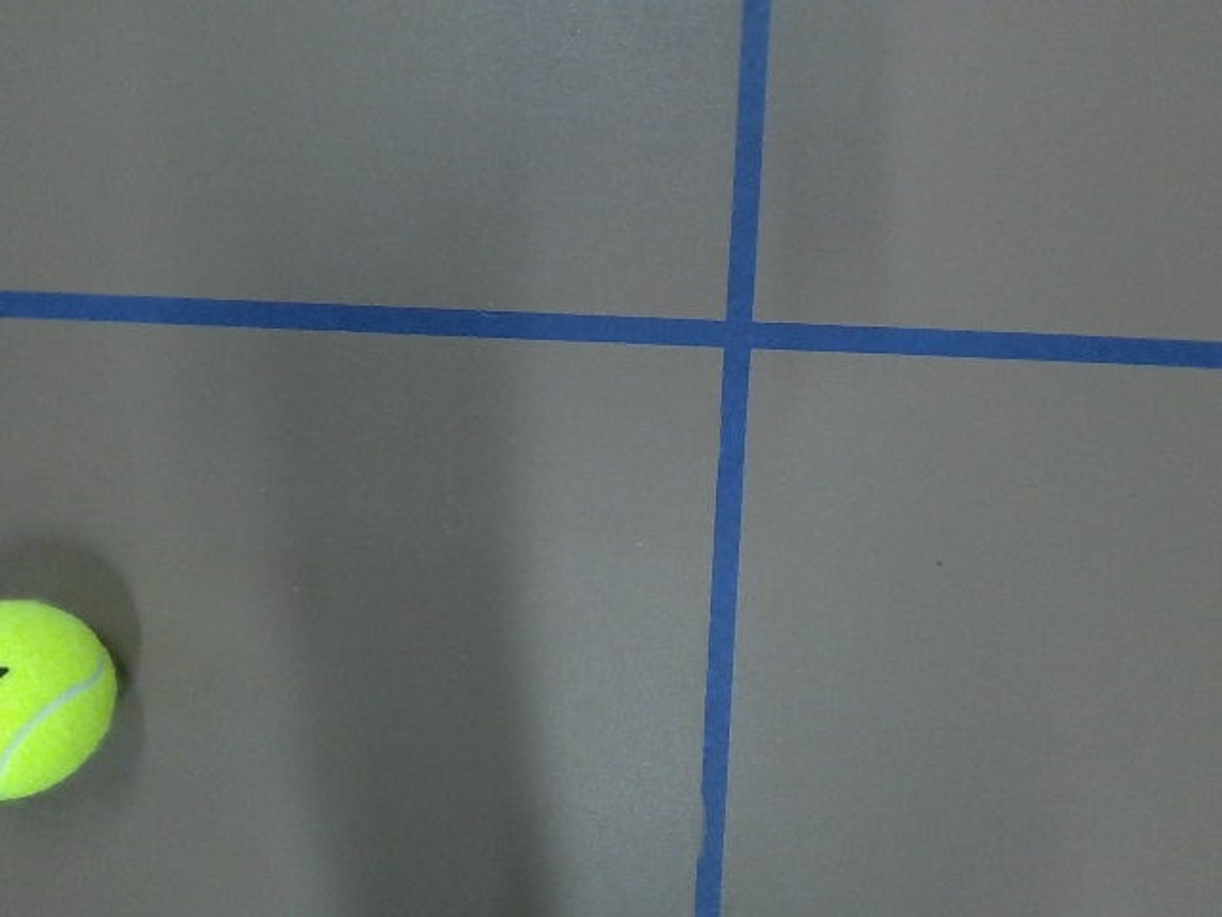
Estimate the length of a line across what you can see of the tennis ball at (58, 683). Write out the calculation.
Physical size: about 5.9 cm
Edges: (58, 610), (58, 782)
Size in the image = 782 - 610 = 172 px
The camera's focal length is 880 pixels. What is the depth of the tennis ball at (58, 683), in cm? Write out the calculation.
Depth = focal length * physical size / size in the image = 880 * 5.9 / 172 = 30.2 cm
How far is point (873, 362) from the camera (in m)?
0.333
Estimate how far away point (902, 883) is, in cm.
35.1
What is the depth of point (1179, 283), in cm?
32.9
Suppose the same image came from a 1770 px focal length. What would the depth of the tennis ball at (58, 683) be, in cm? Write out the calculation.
Depth = focal length * physical size / size in the image = 1770 * 5.9 / 172 = 60.7 cm
